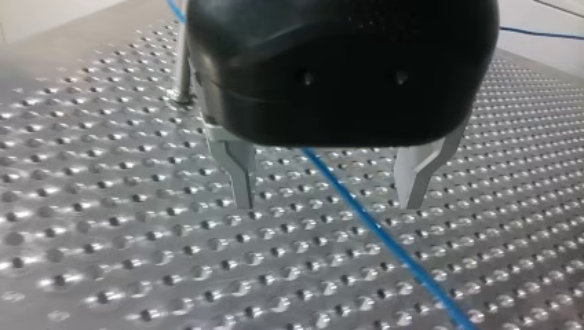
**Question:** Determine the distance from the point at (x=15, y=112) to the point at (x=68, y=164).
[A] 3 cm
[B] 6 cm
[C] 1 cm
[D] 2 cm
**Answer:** [B] 6 cm

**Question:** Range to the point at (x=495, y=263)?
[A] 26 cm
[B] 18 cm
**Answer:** [A] 26 cm

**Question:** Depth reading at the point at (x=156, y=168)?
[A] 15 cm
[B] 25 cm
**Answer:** [B] 25 cm

